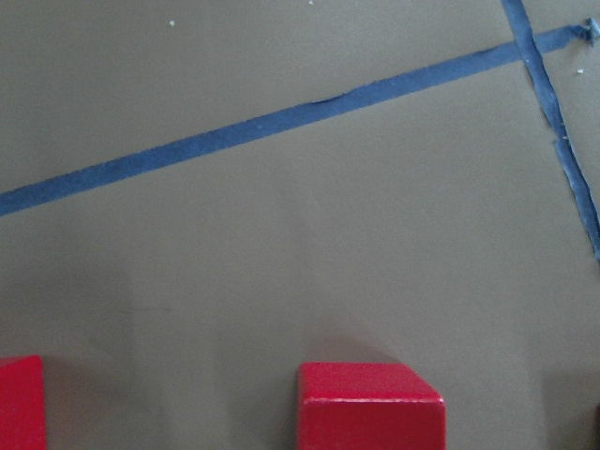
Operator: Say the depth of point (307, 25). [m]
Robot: 0.208
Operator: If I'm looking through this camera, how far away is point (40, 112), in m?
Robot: 0.201
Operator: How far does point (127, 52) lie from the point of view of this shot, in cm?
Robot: 20.5
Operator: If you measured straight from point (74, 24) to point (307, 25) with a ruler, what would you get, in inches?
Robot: 4.3
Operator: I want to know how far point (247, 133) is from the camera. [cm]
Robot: 20.3
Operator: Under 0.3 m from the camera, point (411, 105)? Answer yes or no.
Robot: Yes.
